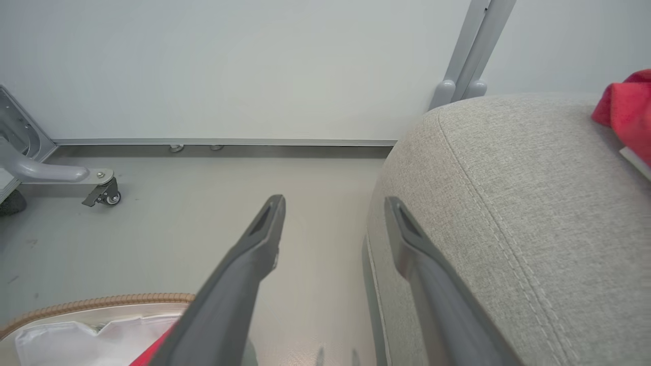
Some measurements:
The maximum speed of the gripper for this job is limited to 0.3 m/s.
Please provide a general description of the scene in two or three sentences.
Two dark gripper fingers extend over a pale floor, with a grey fabric-covered piece of furniture on the right and a round container with a tan rim at the lower left. Red fabric is visible at the right edge, and a red item and white material are visible in the container. White panels with grey metal supports stand in the background.

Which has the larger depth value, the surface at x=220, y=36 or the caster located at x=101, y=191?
the caster located at x=101, y=191

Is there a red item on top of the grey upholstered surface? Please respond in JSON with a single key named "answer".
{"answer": "yes"}

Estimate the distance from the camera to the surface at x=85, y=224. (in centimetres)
~53.3 centimeters

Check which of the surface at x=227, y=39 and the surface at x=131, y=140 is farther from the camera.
the surface at x=131, y=140

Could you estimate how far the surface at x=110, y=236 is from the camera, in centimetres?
~51.8 centimeters

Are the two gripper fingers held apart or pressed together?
Held apart

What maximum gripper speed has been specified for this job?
The specified maximum gripper speed is 0.3 m/s.

